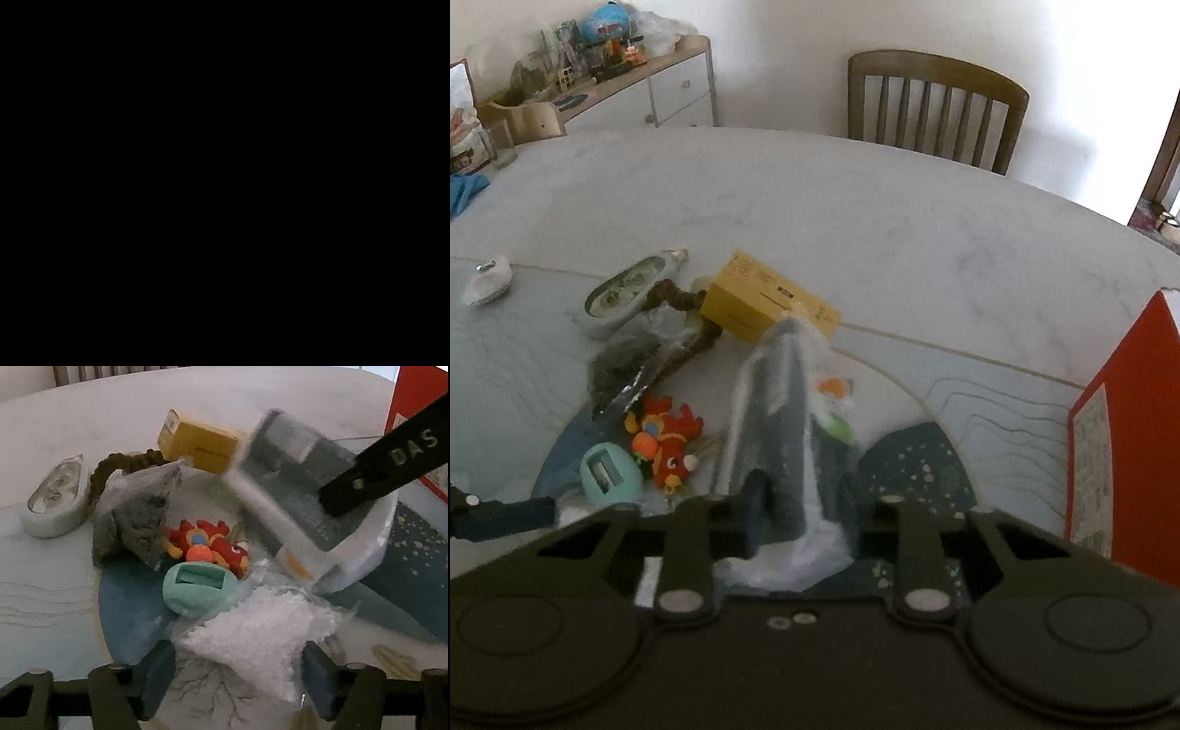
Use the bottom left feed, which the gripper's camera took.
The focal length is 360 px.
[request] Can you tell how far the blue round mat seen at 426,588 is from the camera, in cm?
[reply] 20.4
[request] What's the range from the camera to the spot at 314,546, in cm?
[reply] 19.3
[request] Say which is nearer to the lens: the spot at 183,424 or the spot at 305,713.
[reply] spot at 305,713
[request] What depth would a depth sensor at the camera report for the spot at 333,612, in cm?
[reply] 18.1
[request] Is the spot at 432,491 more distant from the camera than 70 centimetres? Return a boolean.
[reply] false
